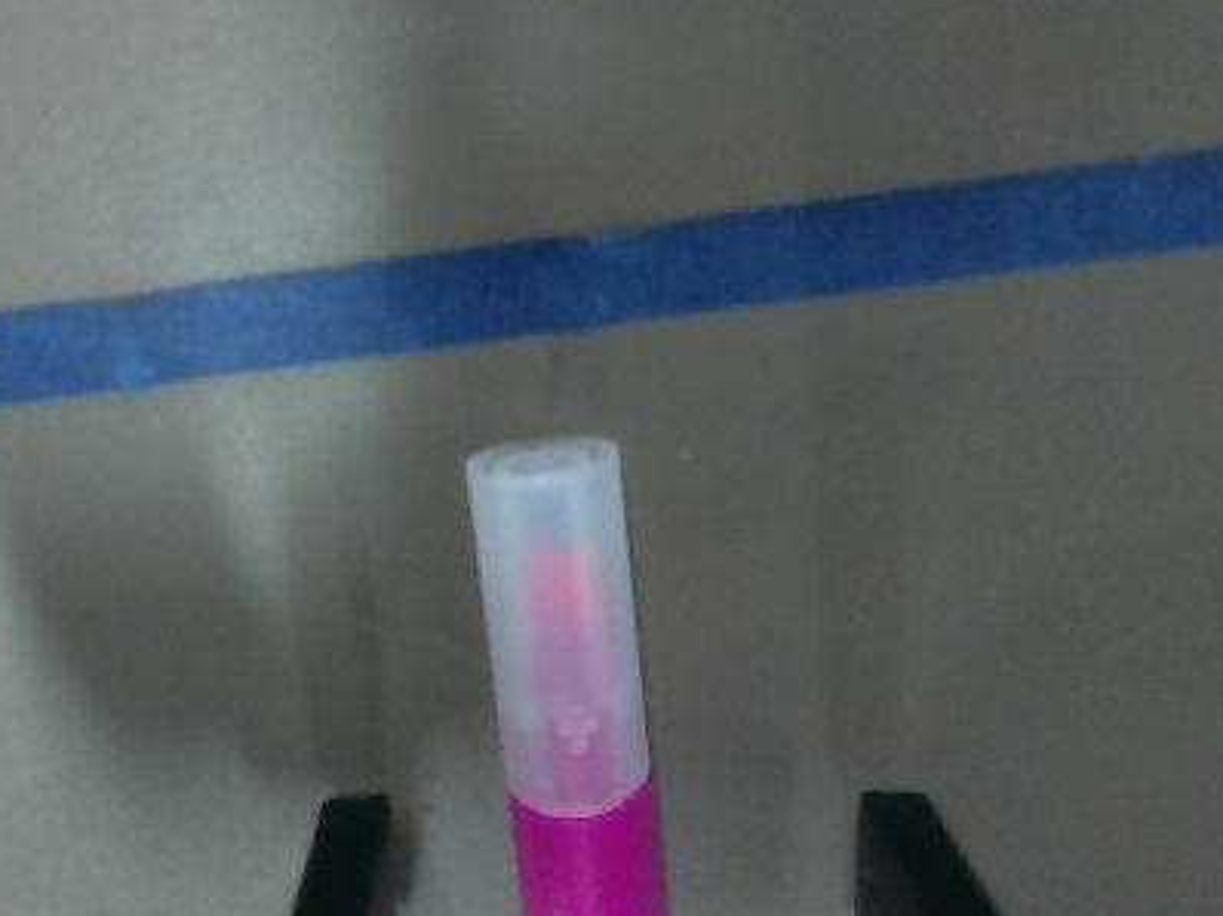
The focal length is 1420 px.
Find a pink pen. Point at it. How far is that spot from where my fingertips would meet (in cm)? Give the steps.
Where the fingertips would meet: at (622, 873), depth ≈ 16.0 cm
Pink pen: at (548, 511), depth ≈ 14.6 cm
Ahead = object depth − fingertip depth = 14.6 − 16.0 = -1.4 cm
Right of the fingertips ≈ -0.9 cm
Down from the fingertips ≈ -4.2 cm
Distance = √(ahead² + right² + down²) = √((-1.4)² + (-0.9)² + (-4.2)²) = 4.5 cm
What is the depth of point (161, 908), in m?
0.163
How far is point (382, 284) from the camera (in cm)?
14.8
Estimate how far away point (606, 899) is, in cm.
15.4
